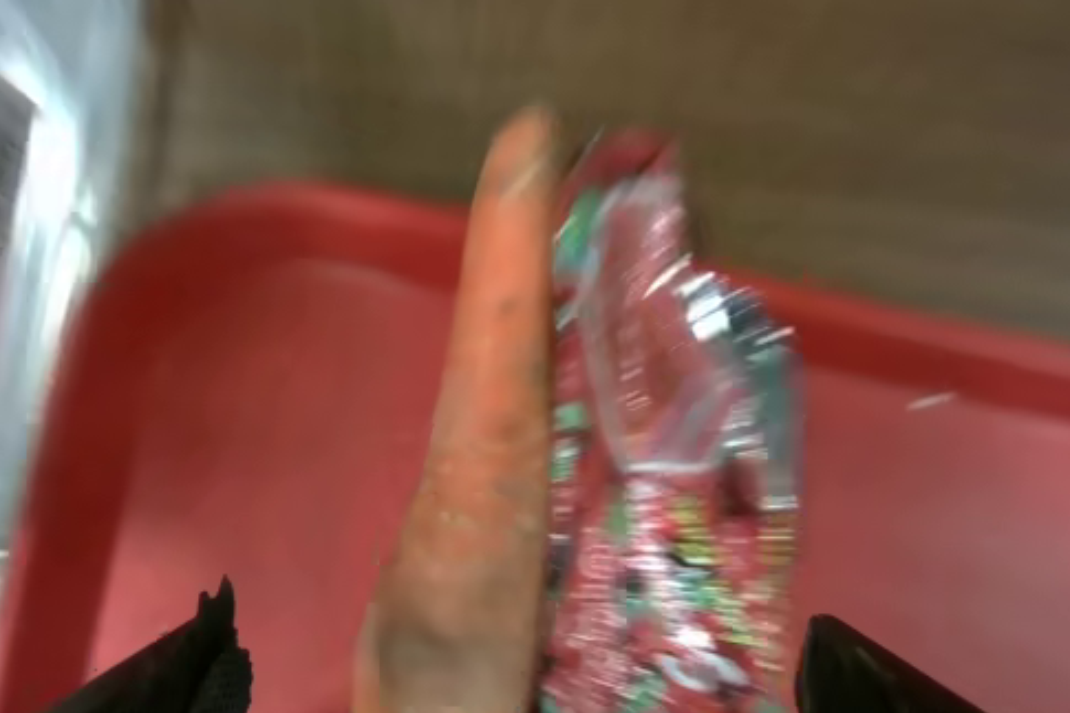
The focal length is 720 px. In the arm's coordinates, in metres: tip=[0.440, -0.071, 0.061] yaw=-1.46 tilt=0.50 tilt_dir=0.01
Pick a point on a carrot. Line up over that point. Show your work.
Carrot: at (448, 636)
Spot straight below the gripper: (505, 587)
Gap right in the picture ≈ -0.010 m
Gap up in the picture ≈ -0.009 m
Picture right, in the arm's axes = (cos(yaw), sin(yaw)) = (cos(-1.46), sin(-1.46)) = (0.111, -0.994)
Picture up, in the arm's axes = (-sin(yaw), cos(yaw)) = (0.994, 0.111)
Move = gap right × picture right + gap up × picture up = -0.010 × (0.111, -0.994) + (-0.009) × (0.994, 0.111) = (-0.010, 0.009) m
Target = tip + move = (0.440, -0.071) + (-0.010, 0.009) = (0.430, -0.062) m
Length of the move = √((-0.010)² + 0.009²) = 0.013 m
Lined up before moving (within 0.02 m)? 0.013 < 0.02, so yes
